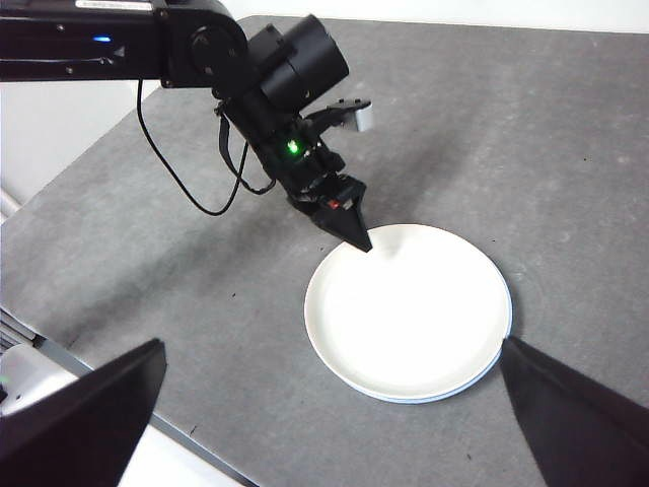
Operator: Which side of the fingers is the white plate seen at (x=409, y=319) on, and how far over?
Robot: 0.080 m right, more or less.
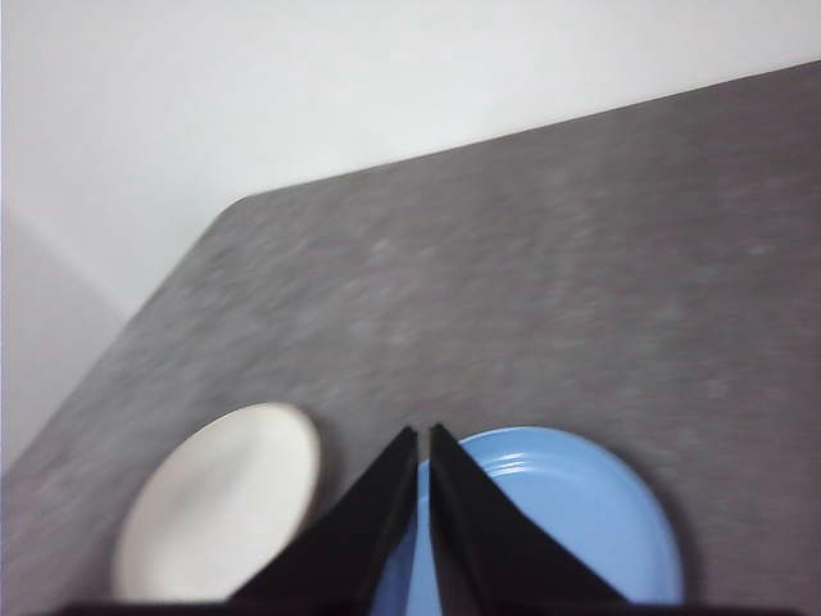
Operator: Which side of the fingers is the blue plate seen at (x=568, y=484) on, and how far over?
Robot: 0.099 m right, more or less.
